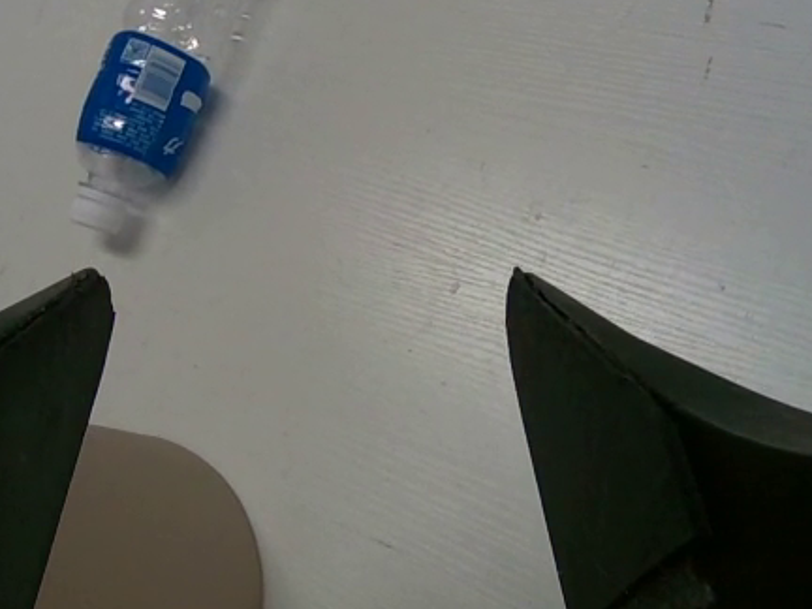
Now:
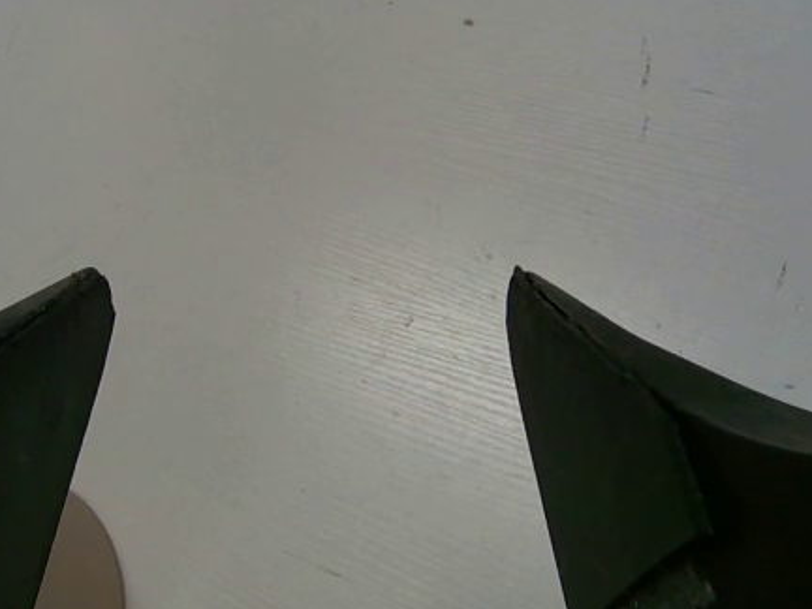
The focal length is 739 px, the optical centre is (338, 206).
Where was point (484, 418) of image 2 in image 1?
hidden
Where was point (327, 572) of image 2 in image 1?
[379, 543]
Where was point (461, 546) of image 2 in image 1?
[514, 518]
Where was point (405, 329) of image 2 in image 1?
[451, 296]
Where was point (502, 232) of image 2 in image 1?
[552, 190]
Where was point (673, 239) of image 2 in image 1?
[740, 193]
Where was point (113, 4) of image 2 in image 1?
out of view
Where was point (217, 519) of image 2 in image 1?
[268, 490]
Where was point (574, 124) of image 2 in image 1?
[628, 70]
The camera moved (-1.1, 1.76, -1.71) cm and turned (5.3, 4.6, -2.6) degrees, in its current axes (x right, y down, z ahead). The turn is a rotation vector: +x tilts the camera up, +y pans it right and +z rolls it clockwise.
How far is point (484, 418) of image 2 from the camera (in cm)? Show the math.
In image 1: hidden, so can't triangulate
Estimated depth ~ 36.9 cm
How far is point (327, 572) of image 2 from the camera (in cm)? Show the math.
In image 1: (379, 543)
Lens distortion: small
Corrected for the turn = (379, 543) rotated by (-5.3, -4.6, 2.6) degrees = (302, 630)
Disparity in y = 630 - 572 = 58 px
Pixels from centre = 630 - 206 = 424 px
Depth = (focal length * move down - pixels from centre * move ahead) / disparity = (739 * 1.76 - 424 * (-1.71)) / 58 = (1300.64 - (-725.04)) / 58 = 2025.68 / 58 = 34.9 cm
